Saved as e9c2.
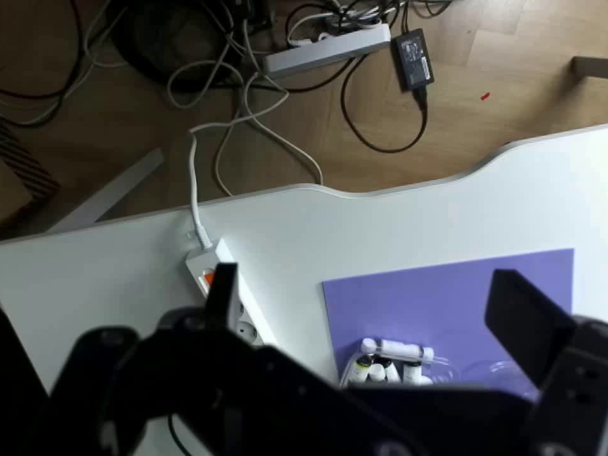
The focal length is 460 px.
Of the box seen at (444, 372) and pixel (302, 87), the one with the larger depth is pixel (302, 87).
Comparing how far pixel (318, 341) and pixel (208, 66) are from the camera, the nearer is pixel (318, 341).
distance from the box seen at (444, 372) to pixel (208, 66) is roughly 0.94 metres
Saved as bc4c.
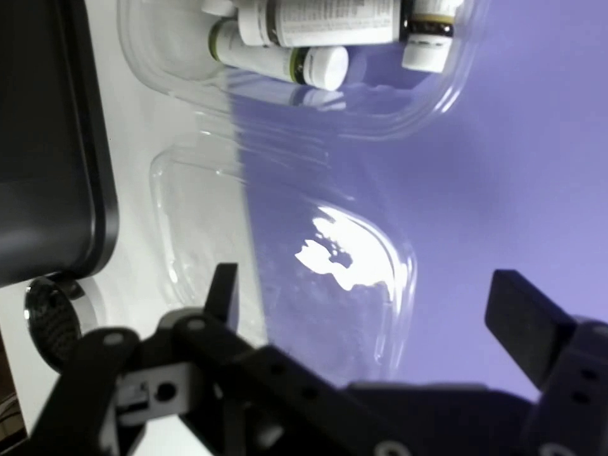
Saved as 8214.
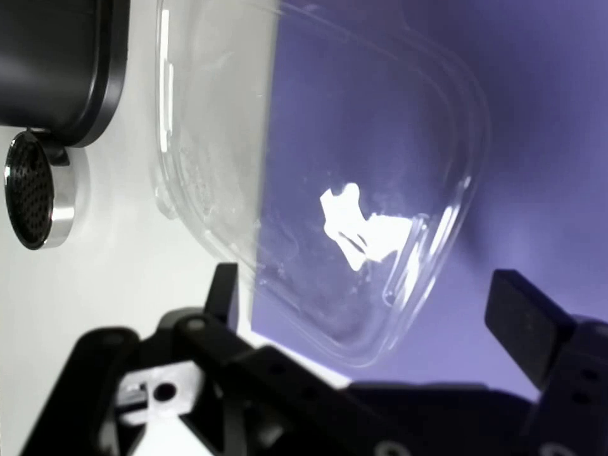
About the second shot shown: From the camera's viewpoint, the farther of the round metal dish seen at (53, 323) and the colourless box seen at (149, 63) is the round metal dish.
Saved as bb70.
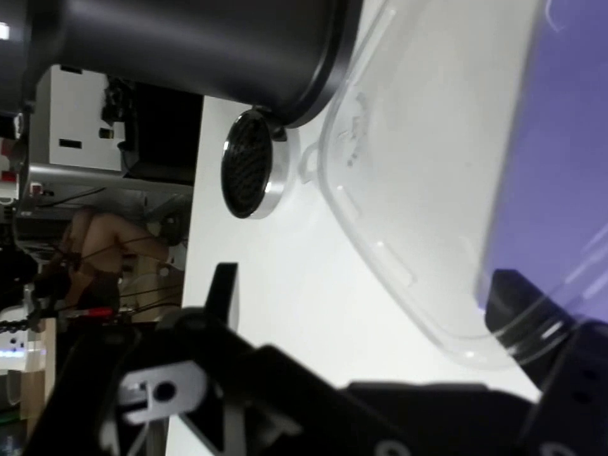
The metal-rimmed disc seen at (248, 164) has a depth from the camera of 0.39 metres.
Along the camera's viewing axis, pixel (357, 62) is 0.33 metres out.
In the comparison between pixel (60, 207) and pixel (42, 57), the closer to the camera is pixel (42, 57).
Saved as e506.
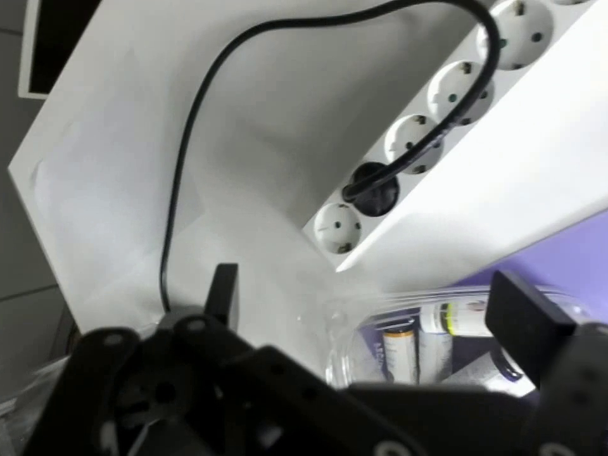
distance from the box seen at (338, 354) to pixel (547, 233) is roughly 0.20 metres
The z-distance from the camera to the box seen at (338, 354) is 0.43 metres.
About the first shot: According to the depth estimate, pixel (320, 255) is 0.63 metres from the camera.
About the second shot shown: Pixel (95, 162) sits 0.36 metres from the camera.
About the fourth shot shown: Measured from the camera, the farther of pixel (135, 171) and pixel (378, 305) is pixel (135, 171).
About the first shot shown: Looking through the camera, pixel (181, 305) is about 0.65 metres away.
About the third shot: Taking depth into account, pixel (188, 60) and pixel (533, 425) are 0.26 metres apart.
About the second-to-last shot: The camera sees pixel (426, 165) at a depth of 0.28 metres.
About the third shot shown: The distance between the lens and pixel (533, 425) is 0.08 metres.
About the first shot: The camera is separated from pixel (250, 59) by 1.19 metres.
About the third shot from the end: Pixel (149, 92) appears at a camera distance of 0.30 metres.
